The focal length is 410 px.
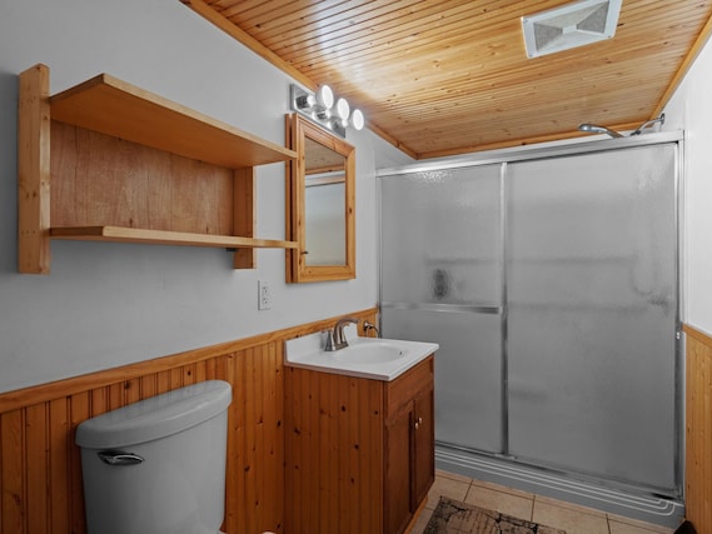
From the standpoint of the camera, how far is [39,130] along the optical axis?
92cm

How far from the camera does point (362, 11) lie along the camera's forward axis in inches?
60.4

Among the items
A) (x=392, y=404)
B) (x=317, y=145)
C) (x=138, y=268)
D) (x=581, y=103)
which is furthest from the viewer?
(x=581, y=103)

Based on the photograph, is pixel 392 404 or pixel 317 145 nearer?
pixel 392 404

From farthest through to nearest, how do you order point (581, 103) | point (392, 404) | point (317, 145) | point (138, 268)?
point (581, 103)
point (317, 145)
point (392, 404)
point (138, 268)

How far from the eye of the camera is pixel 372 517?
64.2 inches

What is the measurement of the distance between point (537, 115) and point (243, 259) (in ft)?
7.18

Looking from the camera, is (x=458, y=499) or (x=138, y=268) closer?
(x=138, y=268)

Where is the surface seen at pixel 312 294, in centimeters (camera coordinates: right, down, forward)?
(-22, 14, 205)

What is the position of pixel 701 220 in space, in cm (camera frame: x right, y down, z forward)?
(149, -20, 179)

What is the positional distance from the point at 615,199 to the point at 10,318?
8.35 ft

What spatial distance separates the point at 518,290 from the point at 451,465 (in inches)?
45.2

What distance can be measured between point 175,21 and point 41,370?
1.17 metres

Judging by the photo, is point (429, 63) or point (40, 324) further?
point (429, 63)

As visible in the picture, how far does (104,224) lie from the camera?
3.83 ft

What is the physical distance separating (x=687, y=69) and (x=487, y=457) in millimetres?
2275

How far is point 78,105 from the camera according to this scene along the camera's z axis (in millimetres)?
968

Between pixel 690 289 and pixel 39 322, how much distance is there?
2.54m

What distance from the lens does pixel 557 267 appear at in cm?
230

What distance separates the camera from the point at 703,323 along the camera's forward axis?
5.74ft

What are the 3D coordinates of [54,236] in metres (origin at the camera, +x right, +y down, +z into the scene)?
(-0.70, -0.07, 0.93)

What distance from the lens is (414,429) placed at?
1.90 meters

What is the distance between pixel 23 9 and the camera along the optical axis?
3.22 ft
